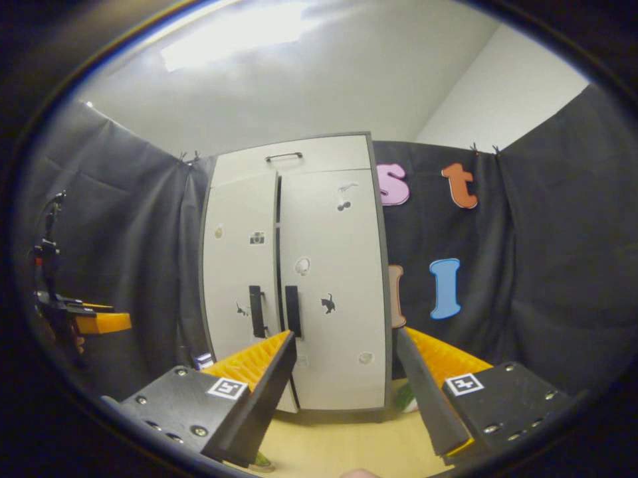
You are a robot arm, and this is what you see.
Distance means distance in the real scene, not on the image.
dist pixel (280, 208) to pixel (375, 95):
82.3 in
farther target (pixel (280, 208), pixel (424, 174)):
pixel (424, 174)
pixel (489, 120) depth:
38.2 in
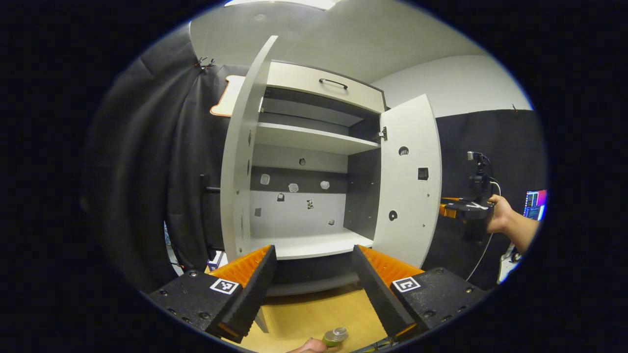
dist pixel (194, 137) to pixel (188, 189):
11.5 in
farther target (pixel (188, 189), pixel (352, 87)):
pixel (188, 189)
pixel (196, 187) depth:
24.2 in
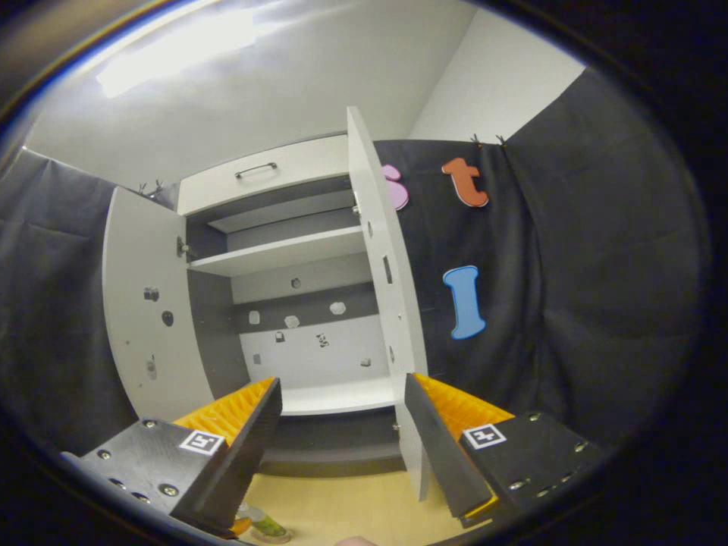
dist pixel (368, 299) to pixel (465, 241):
20.0 in
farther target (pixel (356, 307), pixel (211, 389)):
pixel (356, 307)
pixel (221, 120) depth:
59.6 in
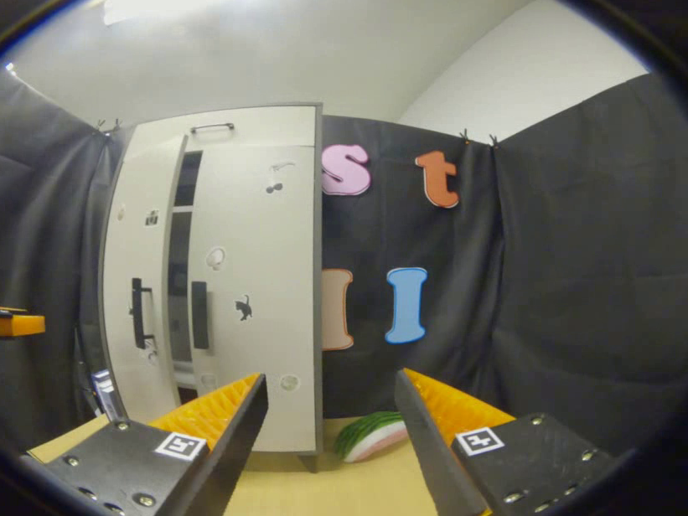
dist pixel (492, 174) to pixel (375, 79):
65.2 in
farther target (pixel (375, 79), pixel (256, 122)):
pixel (375, 79)
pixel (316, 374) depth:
20.3 in
